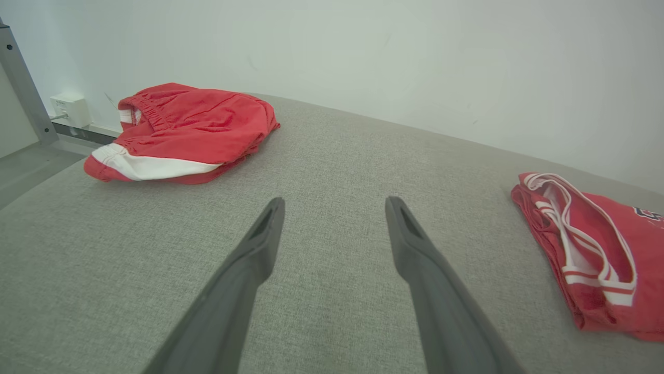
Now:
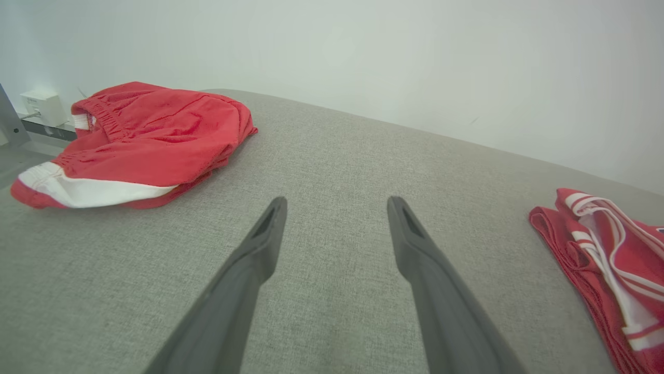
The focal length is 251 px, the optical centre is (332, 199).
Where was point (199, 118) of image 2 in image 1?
[232, 113]
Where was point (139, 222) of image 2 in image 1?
[188, 194]
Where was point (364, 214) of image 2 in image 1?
[375, 193]
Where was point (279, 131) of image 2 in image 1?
[298, 127]
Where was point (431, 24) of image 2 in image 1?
[432, 33]
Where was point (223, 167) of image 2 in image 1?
[253, 154]
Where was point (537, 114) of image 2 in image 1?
[532, 116]
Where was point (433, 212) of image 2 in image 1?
[434, 193]
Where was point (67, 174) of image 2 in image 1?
[130, 153]
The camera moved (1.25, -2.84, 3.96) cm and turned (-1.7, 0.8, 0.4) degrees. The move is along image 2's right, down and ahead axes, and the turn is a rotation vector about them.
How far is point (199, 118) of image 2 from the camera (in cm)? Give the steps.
Match in image 1: (232, 113)
Lens distortion: small
Without the rotation = (232, 113) rotated by (1.7, -0.8, -0.4) degrees = (226, 105)
Parallax in x = 226 - 199 = 27 px
Pixels from centre = 226 - 332 = -106 px
Depth = (focal length * move right - pixels from centre * move ahead) / parallax = (251 * 1.25 - (-106) * 3.96) / 27 = (313.75 - (-419.76)) / 27 = 733.51 / 27 = 27.2 cm
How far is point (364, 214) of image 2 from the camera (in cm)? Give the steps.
Match in image 1: (375, 193)
Lens distortion: small
Without the rotation = (375, 193) rotated by (1.7, -0.8, -0.4) degrees = (371, 185)
Parallax in y = 185 - 214 = -29 px
Pixels from centre = 185 - 199 = -14 px
Depth = (focal length * move down - pixels from centre * move ahead) / parallax = (251 * (-2.84) - (-14) * 3.96) / (-29) = (-712.84 - (-55.44)) / (-29) = -657.4 / (-29) = 22.7 cm
